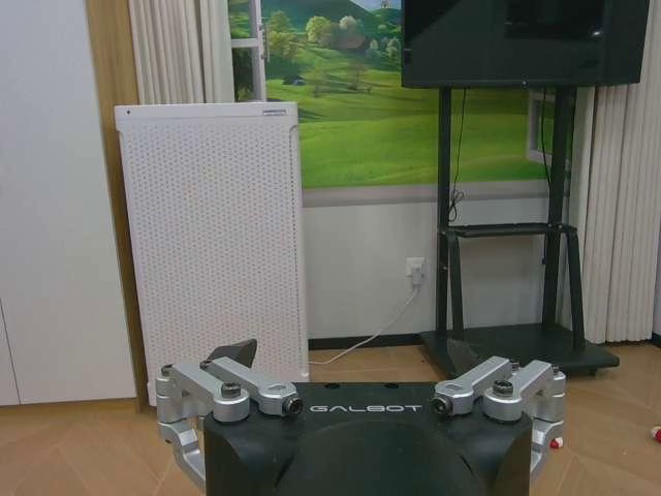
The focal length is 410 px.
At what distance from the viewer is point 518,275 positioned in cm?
196.5

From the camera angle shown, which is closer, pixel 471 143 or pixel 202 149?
pixel 202 149

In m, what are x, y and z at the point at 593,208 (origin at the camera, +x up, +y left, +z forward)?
(0.201, -1.143, 1.769)

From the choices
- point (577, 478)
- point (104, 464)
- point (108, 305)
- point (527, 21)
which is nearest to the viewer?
point (577, 478)

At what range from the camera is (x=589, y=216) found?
5.835 ft

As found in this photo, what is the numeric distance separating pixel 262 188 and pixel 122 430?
37.43 inches

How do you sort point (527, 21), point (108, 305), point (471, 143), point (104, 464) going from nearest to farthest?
point (104, 464)
point (108, 305)
point (527, 21)
point (471, 143)

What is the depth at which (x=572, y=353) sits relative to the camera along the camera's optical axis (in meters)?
1.650

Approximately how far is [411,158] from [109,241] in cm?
126.2

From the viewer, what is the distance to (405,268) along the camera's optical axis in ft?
6.320

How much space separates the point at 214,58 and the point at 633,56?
163.6 cm

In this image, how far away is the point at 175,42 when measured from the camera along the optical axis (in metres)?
1.545

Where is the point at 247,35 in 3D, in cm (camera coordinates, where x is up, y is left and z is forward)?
(92.0, 36.1, 169.8)

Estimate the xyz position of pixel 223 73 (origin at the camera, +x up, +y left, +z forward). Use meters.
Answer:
(0.710, 0.431, 1.590)

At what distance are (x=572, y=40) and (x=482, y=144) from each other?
49.5 cm

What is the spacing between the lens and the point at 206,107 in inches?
48.92

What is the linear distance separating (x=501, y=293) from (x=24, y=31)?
6.868 feet

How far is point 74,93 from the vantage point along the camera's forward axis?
4.076 feet

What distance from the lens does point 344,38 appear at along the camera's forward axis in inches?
67.78

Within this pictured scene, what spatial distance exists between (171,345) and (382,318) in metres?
0.986

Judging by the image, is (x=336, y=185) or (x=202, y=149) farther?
(x=336, y=185)

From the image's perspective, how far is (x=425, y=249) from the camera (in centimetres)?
191.5

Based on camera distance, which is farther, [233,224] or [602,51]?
[602,51]
